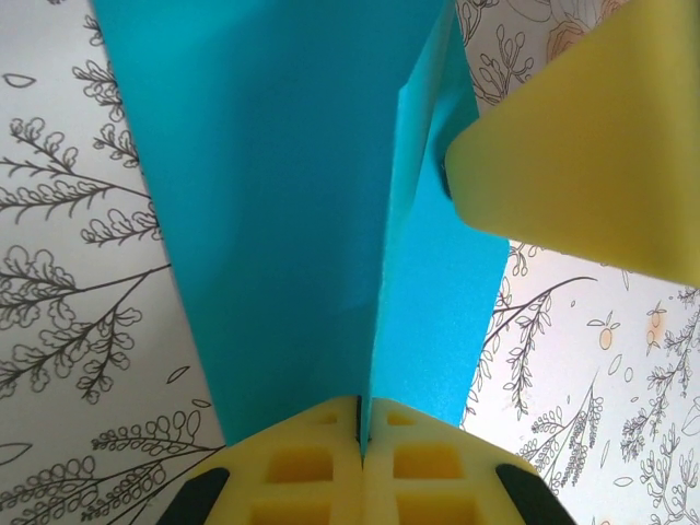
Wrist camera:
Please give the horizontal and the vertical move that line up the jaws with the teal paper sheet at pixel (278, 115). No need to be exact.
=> The horizontal and vertical correction to target the teal paper sheet at pixel (278, 115) is 19mm to the left and 60mm up.
